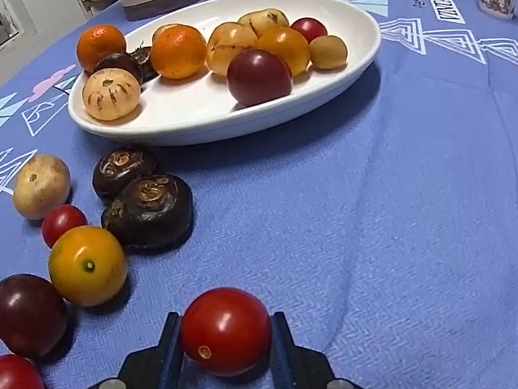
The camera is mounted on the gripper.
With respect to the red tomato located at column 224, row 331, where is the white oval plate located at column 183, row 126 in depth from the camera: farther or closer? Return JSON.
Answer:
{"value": "farther"}
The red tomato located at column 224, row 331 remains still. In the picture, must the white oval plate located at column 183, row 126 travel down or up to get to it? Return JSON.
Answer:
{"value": "down"}
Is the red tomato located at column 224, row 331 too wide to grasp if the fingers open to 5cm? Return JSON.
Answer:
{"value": false}
